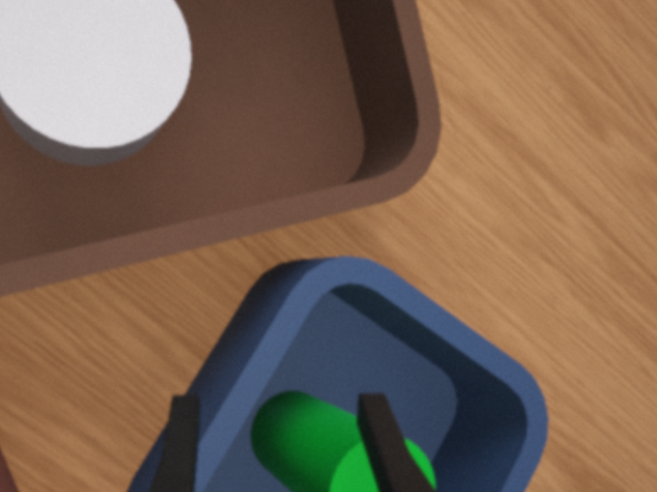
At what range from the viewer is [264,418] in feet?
0.649

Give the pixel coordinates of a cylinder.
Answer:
[326,465]

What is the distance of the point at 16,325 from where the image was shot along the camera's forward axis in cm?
18.1

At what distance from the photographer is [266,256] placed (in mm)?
212

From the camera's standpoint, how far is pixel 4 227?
0.583 feet

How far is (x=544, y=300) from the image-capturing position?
255 mm

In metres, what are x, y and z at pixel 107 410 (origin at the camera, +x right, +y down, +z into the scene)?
(-0.066, 0.049, 0.190)

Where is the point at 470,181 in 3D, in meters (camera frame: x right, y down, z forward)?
(0.050, -0.023, 0.244)

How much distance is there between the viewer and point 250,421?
205mm

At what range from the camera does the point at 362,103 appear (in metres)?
0.221

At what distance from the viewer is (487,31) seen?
25.0 centimetres
